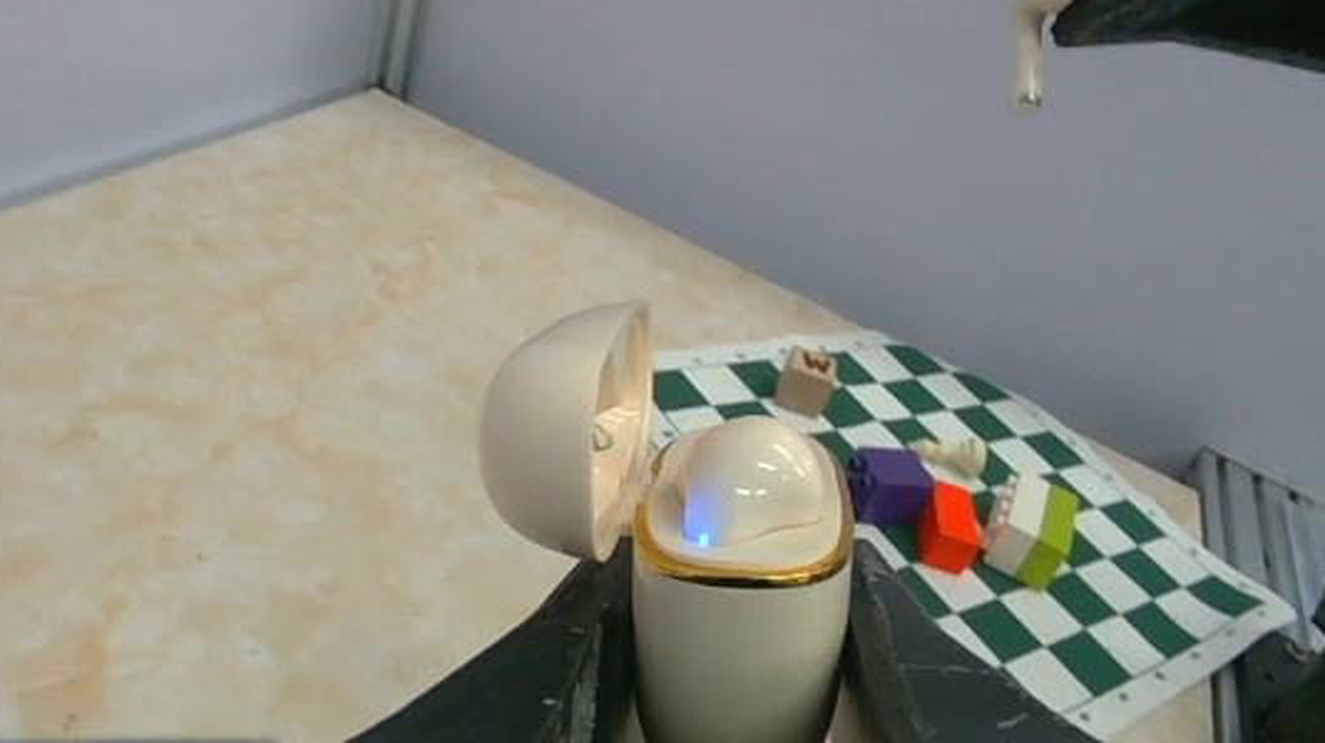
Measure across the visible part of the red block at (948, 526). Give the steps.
Physical size ~ 4.8 cm
Endpoints: (948, 485), (948, 570)
Size in the image = 570 - 485 = 85 px
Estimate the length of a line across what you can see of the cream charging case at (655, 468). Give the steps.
Physical size ~ 5.4 cm
Endpoints: (560, 320), (824, 732)
Size in the image = sqrt((824 - 560)**2 + (732 - 320)**2) = 489 px
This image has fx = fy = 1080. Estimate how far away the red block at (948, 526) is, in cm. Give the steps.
Distance from the camera = focal length * physical size / size in the image = 1080 * 4.8 / 85 = 61.0 cm
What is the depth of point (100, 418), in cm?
48.0
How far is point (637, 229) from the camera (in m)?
0.812
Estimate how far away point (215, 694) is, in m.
0.393
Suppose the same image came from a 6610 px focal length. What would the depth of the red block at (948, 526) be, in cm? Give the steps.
Distance from the camera = focal length * physical size / size in the image = 6610 * 4.8 / 85 = 373.3 cm
